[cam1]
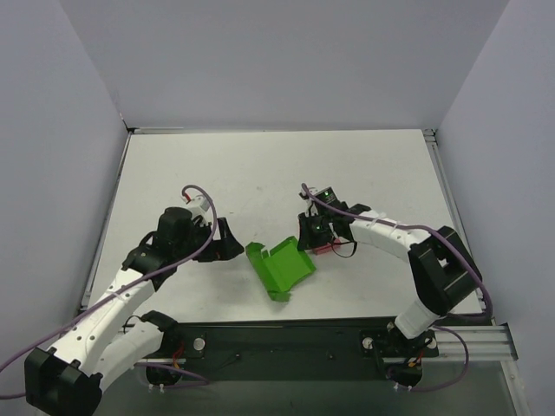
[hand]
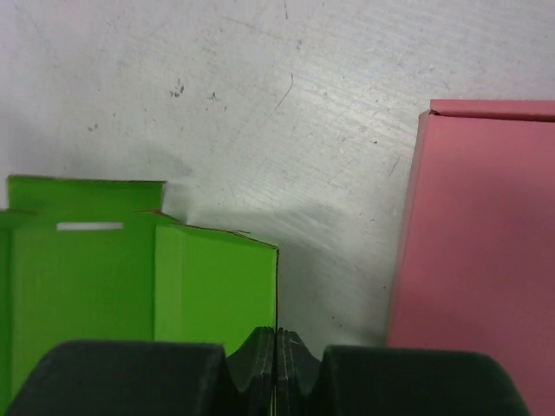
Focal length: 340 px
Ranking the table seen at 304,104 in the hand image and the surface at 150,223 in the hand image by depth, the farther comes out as the surface at 150,223 in the hand image.
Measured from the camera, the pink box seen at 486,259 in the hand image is 12.6 cm away.
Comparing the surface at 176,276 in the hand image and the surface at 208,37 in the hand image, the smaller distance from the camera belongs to the surface at 208,37 in the hand image.
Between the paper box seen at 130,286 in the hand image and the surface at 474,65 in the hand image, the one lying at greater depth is the paper box seen at 130,286 in the hand image.
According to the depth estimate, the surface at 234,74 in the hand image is 17.5 cm from the camera.
